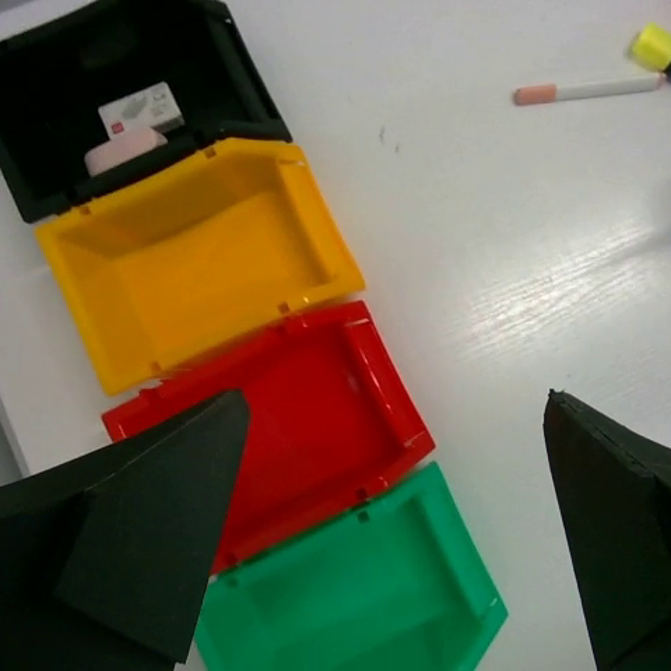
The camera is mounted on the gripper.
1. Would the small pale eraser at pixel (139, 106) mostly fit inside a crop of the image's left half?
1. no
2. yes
2.
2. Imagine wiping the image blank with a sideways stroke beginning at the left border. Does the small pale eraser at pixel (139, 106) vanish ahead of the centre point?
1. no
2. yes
2.
